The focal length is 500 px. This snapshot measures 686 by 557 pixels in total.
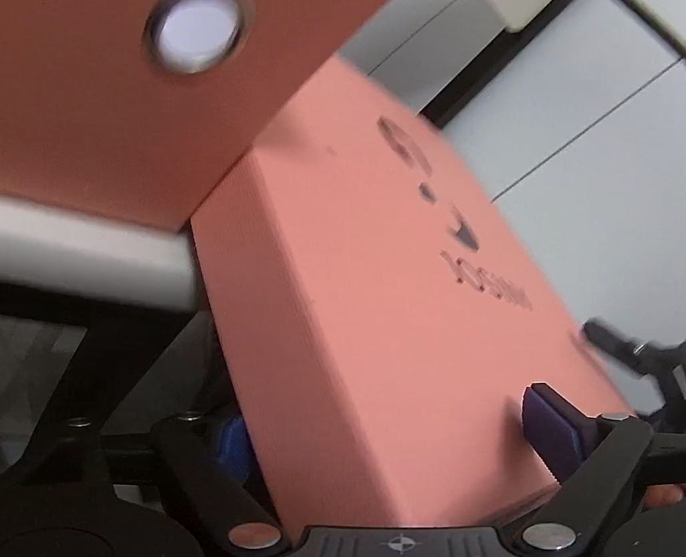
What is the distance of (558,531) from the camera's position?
0.059 metres

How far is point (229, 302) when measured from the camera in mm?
135

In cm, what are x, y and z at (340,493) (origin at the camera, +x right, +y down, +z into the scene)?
(-0.1, 4.6, 10.1)

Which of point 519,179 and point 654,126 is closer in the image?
point 654,126

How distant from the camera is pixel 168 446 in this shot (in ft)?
0.298

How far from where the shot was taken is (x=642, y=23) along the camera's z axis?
0.523 meters

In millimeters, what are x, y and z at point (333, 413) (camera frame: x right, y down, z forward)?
(-2, 29, 106)

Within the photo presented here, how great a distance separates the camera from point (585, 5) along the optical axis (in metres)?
0.575

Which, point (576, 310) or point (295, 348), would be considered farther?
point (576, 310)

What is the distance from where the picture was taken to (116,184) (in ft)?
0.419

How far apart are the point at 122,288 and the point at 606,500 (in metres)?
0.135

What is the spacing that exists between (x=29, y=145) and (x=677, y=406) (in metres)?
0.355

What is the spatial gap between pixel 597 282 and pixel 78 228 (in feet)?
1.831

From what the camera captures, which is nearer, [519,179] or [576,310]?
[576,310]

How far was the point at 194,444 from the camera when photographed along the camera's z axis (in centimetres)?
9.3

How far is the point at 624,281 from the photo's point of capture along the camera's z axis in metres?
0.521

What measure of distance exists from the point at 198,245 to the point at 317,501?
8.4 centimetres

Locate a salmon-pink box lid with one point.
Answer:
[378,291]
